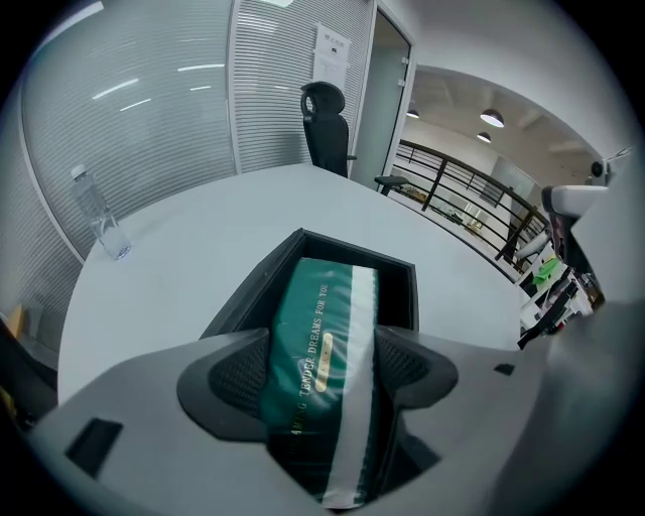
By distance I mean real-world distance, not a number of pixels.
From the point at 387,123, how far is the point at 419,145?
25.72 inches

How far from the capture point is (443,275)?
253 mm

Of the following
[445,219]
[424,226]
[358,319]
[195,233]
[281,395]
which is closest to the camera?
[281,395]

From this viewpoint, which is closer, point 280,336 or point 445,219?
point 280,336

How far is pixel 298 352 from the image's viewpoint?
7.7 centimetres

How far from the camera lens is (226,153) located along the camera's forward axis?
2.158 ft

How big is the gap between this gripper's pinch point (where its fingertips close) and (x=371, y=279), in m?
0.049

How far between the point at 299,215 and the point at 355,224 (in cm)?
13.0

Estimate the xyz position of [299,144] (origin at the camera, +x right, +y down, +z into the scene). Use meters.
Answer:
(-0.146, -0.792, 0.926)

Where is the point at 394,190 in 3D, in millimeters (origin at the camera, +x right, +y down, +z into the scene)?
(1328, -1183, 2448)

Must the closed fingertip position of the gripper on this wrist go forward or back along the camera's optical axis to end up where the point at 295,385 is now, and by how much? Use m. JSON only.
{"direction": "back", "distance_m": 0.048}

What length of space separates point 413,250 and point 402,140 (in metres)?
2.569

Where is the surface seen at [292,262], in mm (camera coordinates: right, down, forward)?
(-25, 5, 134)

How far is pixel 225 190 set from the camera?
0.420 m

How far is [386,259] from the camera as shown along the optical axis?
139mm

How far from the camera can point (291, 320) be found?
9.3 centimetres

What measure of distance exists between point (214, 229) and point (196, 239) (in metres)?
0.043

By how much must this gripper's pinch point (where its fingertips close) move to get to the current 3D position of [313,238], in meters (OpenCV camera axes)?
(-0.015, -0.072, 0.041)

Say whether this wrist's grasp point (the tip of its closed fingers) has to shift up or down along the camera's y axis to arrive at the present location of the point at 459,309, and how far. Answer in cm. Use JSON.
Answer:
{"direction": "down", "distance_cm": 3.9}

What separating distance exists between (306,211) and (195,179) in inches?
29.42

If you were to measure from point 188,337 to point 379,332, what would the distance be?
21.3 centimetres

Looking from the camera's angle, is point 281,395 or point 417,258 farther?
point 417,258

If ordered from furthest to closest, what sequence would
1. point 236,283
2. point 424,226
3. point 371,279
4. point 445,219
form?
point 445,219
point 424,226
point 236,283
point 371,279

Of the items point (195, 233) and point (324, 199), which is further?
point (324, 199)

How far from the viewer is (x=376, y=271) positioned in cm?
12.7

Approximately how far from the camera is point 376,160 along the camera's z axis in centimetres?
191.8

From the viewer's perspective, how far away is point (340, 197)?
43.8 centimetres
